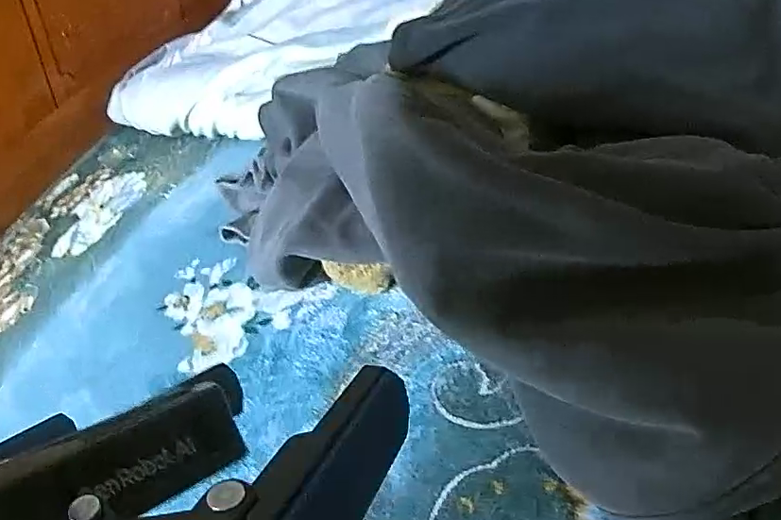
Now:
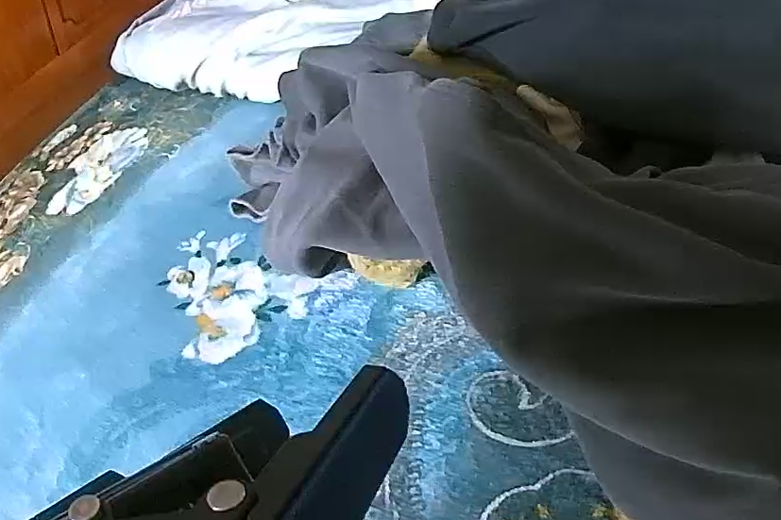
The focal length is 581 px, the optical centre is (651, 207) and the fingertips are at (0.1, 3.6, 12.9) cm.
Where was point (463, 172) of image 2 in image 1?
[392, 152]
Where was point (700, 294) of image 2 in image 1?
[620, 258]
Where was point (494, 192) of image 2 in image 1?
[418, 172]
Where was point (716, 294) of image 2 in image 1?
[636, 257]
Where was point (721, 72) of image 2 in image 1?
[653, 61]
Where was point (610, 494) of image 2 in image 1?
[560, 469]
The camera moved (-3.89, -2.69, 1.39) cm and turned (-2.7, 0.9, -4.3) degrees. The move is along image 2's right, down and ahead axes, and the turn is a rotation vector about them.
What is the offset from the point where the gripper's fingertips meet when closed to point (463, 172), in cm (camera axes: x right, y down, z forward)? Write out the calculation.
Same point in image 1: (392, 152)
Lens distortion: too large to triangulate
Depth by eye ≈ 19.3 cm
Right of the camera ≈ -6.5 cm
Down from the camera ≈ -1.2 cm
Offset = (right, down, depth) − fingertips = (-6.5, -1.2, 19.3) − (0.1, 3.6, 12.9) = (-6.6, -4.8, 6.4) cm
Would closing now pinch that exact spot? no
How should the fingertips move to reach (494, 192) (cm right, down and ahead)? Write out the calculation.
Same point in image 1: (418, 172)
Lens distortion: too large to triangulate
Depth by eye ≈ 19.4 cm
Right of the camera ≈ -5.4 cm
Down from the camera ≈ -0.5 cm
Offset = (right, down, depth) − fingertips = (-5.4, -0.5, 19.4) − (0.1, 3.6, 12.9) = (-5.5, -4.1, 6.5) cm
Would closing now pinch that exact spot? no
